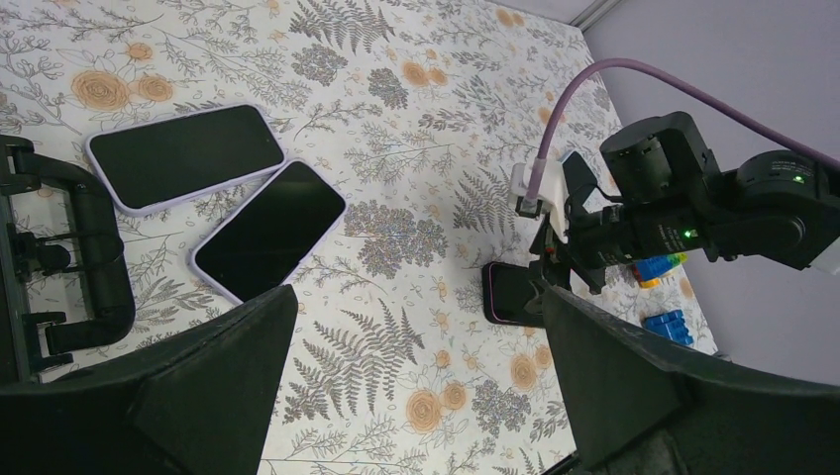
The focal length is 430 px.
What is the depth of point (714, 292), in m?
0.79
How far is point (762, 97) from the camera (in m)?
0.70
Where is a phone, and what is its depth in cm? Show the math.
Location: (249, 256)
Endpoints: (240, 206), (298, 265)
Size in pixels = sqrt((298 - 240)^2 + (265 - 206)^2) = 83 px
True size ≈ 7.4 cm
Depth = focal length * true size / size in pixels = 430 * 7.4 / 83 = 38.3 cm
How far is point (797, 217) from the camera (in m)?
0.30
